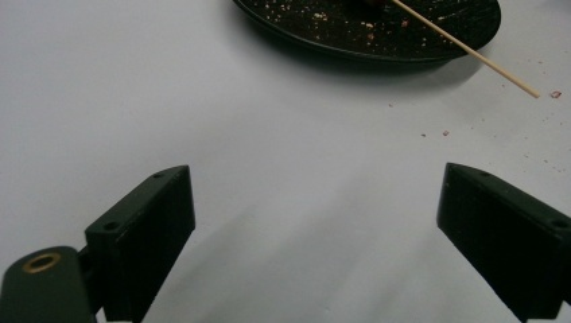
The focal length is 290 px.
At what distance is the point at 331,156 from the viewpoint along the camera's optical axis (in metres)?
0.151

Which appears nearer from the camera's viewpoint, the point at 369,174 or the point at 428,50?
the point at 369,174

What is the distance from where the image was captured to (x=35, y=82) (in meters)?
0.164

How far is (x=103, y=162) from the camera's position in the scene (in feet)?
0.454

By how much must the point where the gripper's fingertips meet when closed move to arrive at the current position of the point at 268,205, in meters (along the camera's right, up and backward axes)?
(-0.017, -0.012, -0.020)

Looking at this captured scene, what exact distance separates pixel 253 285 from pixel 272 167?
2.20 inches

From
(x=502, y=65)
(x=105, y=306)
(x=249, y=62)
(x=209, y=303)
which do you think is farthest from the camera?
(x=502, y=65)

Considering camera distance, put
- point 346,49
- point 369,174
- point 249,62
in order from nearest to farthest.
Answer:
point 369,174, point 346,49, point 249,62

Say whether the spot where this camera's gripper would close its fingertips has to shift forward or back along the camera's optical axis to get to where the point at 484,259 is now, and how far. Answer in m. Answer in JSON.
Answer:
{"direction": "back", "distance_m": 0.036}

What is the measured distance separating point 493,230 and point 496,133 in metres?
0.124

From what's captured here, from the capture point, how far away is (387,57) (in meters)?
0.166

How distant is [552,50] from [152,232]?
0.306 m

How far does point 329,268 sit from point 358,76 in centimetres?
12.6

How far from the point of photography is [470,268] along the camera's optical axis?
4.82 inches

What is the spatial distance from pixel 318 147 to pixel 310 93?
0.041 metres

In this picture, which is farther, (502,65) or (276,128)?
(502,65)

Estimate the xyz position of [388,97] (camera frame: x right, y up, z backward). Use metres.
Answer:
(0.064, 0.040, -0.181)

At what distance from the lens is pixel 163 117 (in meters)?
0.157

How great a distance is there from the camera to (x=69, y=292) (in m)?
0.047

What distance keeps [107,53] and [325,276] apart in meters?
0.186

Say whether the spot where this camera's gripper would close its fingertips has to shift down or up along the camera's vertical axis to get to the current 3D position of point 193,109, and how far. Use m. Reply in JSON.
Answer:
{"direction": "up", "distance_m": 0.036}

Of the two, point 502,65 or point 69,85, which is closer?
point 69,85

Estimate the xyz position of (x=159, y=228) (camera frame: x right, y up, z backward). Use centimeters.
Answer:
(-3.1, -1.6, -7.2)

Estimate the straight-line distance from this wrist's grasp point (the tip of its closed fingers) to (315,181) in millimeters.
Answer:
30

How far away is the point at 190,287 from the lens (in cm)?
11.1

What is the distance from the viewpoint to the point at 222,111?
0.163m

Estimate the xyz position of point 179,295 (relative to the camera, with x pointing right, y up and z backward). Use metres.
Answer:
(-0.040, -0.050, -0.109)
